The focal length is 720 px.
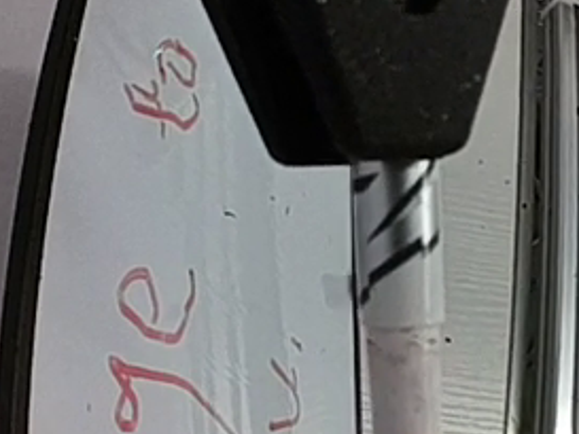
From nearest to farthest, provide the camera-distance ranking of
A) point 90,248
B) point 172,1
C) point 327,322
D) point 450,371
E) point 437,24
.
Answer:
point 437,24 → point 90,248 → point 172,1 → point 327,322 → point 450,371

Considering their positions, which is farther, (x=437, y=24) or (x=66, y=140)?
(x=66, y=140)

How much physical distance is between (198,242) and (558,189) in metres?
0.257

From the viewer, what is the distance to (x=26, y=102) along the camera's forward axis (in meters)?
0.365

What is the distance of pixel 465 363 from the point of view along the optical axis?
1.155ft

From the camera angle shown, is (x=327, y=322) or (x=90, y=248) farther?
(x=327, y=322)

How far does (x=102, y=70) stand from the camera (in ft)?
0.539

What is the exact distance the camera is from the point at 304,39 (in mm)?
71

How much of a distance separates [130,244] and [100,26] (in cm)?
5.2

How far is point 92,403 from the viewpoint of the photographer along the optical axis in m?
0.146

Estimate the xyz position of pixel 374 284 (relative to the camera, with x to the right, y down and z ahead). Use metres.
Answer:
(0.009, 0.008, 0.080)

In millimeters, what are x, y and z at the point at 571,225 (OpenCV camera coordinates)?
(155, 5, 377)

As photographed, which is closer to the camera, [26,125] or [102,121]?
[102,121]

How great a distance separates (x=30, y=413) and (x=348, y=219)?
230mm

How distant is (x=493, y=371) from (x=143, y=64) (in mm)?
250

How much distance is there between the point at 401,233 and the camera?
0.258 feet

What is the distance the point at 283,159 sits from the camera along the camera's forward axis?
0.284 ft

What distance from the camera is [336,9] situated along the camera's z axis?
0.226ft

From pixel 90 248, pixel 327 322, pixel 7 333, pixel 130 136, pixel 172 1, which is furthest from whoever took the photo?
pixel 327 322

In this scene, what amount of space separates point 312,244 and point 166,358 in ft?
0.444

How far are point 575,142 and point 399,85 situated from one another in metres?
0.360

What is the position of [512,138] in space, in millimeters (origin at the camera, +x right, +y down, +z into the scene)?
(129, -46, 403)

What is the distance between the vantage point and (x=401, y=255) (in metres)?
0.079
